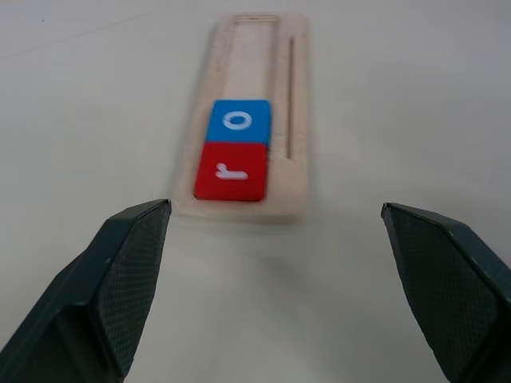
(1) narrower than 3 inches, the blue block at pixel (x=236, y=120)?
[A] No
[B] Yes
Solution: B
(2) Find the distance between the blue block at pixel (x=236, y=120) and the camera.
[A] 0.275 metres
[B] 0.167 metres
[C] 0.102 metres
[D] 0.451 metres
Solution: B
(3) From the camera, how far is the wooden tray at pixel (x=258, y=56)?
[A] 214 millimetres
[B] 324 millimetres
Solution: A
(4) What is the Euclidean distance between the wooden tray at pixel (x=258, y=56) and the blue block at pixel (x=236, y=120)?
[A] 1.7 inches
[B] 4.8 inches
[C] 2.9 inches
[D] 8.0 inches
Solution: C
